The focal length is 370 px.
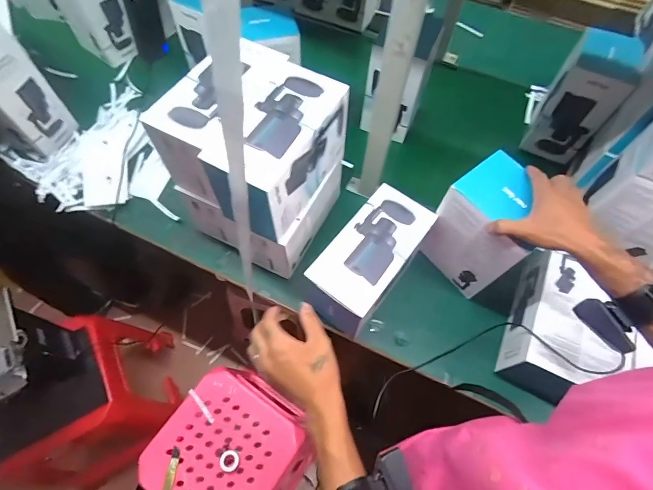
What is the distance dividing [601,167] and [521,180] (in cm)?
24.7

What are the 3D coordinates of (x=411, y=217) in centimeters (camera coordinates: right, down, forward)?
(14.6, -4.8, 62.9)

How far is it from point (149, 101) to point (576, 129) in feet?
3.25

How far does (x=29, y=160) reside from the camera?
831 mm

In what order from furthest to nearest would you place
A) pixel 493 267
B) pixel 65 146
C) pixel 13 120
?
pixel 65 146 > pixel 13 120 > pixel 493 267

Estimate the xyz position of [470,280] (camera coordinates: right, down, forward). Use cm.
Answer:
(25.9, 6.4, 65.9)

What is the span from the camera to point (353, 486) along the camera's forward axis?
0.35 metres

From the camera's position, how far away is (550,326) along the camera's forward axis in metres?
0.57

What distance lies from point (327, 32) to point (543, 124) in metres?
0.67

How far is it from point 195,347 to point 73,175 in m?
0.78

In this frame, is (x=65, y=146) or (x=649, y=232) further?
(x=65, y=146)

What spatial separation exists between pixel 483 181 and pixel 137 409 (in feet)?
3.13

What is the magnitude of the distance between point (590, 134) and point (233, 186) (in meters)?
0.75

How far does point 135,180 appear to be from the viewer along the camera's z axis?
83.2 cm

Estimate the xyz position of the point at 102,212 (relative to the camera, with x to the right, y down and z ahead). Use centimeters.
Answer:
(-48.2, -7.0, 78.8)

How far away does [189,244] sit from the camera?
750 mm

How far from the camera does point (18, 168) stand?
0.82m

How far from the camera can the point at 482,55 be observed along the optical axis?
1.10 meters

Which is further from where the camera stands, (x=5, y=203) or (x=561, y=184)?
(x=5, y=203)

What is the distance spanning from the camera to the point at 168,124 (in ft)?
1.70

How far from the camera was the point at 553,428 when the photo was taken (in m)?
0.34

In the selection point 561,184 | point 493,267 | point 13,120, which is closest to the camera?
point 561,184
